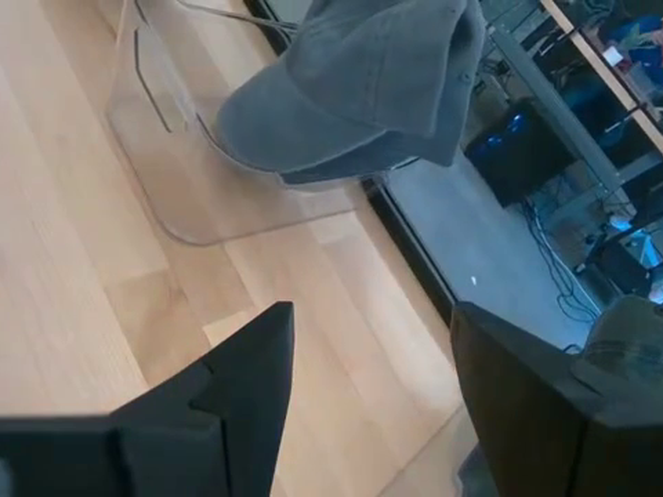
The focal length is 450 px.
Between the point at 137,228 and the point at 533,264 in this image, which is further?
the point at 533,264

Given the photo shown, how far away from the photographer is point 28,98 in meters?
0.323

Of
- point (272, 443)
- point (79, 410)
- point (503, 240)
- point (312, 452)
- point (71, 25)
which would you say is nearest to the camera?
point (272, 443)

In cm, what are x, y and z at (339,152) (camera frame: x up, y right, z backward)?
(7.7, 0.6, -36.0)

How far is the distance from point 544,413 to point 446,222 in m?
2.224

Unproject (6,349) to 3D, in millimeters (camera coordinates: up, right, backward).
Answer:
(-54, -174, -240)

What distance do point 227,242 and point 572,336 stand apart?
2483 millimetres

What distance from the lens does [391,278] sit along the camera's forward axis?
0.451m

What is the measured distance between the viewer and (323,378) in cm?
34.4

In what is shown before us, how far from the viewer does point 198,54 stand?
1.494 ft

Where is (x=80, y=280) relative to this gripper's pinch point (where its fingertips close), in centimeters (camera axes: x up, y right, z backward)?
(-0.1, -16.9, -17.1)

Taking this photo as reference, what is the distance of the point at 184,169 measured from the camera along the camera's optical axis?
1.220 ft

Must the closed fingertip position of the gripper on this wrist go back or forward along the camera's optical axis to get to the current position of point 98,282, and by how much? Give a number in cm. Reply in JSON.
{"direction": "forward", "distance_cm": 17.7}

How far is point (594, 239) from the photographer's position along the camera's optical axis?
2935 millimetres

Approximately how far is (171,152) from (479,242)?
2.141 m

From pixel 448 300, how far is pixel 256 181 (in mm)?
227

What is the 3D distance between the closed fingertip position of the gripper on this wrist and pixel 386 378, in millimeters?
287

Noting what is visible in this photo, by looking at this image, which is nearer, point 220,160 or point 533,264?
point 220,160

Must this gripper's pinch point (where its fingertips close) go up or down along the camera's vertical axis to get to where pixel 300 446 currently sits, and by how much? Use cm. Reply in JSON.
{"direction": "down", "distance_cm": 11.7}

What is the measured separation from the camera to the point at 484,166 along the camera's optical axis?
2844mm

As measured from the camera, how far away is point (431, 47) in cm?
29.8

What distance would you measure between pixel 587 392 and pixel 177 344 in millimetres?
273

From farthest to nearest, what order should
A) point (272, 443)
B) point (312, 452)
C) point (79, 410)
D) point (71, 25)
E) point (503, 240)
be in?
point (503, 240) → point (71, 25) → point (312, 452) → point (79, 410) → point (272, 443)

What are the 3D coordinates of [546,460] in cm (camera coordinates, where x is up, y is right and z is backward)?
(-3.2, 3.3, -6.6)

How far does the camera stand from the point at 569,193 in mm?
2860

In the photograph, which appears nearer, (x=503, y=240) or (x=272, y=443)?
(x=272, y=443)

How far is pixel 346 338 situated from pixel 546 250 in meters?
2.704
